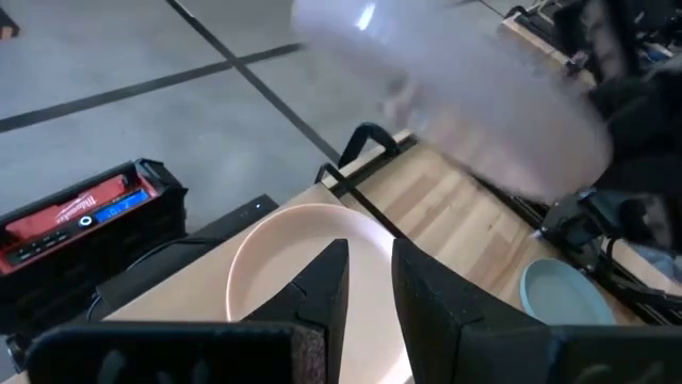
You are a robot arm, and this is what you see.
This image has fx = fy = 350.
How far off is pixel (239, 44) from whoever took this picture? Report lengths in metres. Reply in plain English.
The distance from the camera to pixel (239, 44) is 2.26 meters.
Would you say pixel (92, 251) lies more than 2 meters from where the camera is?
No.
What's the depth of pixel (167, 156) in this frame? Report lengths in metres. Reply in plain English.
Relative to the camera, pixel (167, 156) sits at a depth of 1.57 meters.
What depth does the camera see pixel (287, 84) at? Report lengths in metres. Reply in plain English.
The camera sees pixel (287, 84) at a depth of 2.17 meters.
i need the depth for pixel (200, 268)
Report lengths in metres. Reply in plain English.
Looking through the camera, pixel (200, 268) is about 0.31 meters away.
How far away does pixel (25, 166) sit from the point where this was shot? Report lengths in metres. Reply in plain English.
Seen from the camera, pixel (25, 166) lies at a depth of 1.33 meters.
How far into the scene is pixel (613, 84), counting from the camera? Report lengths in metres. Reply in plain English.
Judging by eye, pixel (613, 84) is 0.20 meters from the camera.
